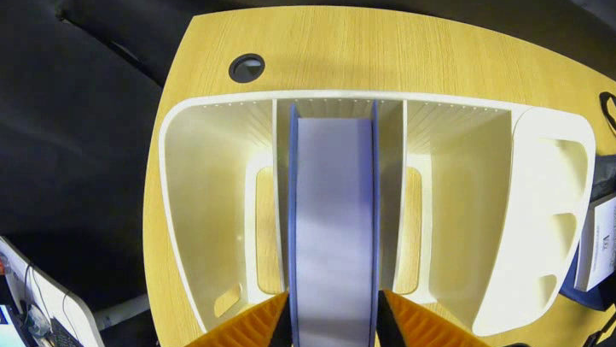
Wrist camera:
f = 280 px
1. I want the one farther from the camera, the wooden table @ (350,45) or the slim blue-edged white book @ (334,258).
The wooden table.
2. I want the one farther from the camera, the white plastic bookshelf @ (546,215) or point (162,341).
Point (162,341).
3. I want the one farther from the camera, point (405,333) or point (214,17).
Point (214,17).
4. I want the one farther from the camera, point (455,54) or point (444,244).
Point (455,54).
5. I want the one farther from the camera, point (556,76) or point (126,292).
Point (126,292).
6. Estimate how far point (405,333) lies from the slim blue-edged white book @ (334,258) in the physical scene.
5.3 cm.
